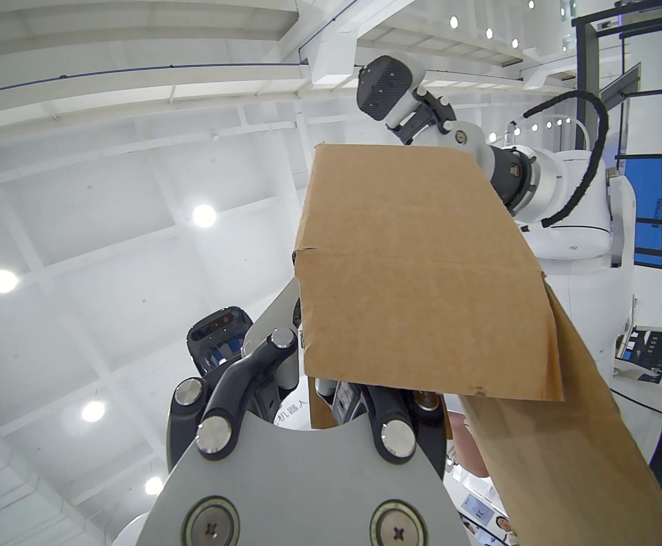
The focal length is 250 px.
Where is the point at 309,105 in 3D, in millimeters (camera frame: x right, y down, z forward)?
(-24, -2614, 3737)

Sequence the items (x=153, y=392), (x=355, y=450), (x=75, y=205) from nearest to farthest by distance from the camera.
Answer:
(x=355, y=450)
(x=75, y=205)
(x=153, y=392)

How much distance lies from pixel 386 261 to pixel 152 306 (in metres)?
4.008

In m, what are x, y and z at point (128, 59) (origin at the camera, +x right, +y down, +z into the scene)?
(-2.421, -2.892, 3.094)

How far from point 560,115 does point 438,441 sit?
7.366m

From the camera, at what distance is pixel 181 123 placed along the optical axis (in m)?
3.185

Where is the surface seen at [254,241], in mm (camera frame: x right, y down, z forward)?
(-860, -449, 3717)

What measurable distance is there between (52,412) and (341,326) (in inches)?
195.81

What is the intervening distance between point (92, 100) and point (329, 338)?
427.9cm

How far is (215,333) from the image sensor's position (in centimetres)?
55.0

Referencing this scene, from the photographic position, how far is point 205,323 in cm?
55.3

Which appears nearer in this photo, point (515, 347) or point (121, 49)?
point (515, 347)

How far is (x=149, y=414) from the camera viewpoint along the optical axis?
144.74 inches

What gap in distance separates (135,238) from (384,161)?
3.829m

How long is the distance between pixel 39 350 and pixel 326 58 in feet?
17.264

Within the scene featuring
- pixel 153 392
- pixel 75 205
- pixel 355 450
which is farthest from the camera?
pixel 153 392

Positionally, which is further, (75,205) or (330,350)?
(75,205)

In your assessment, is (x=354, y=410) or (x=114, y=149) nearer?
(x=354, y=410)

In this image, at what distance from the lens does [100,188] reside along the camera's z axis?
2942 millimetres

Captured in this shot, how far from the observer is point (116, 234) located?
309.2 centimetres

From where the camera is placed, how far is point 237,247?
3650 millimetres

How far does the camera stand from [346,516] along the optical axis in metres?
0.049

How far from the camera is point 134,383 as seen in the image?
138.98 inches
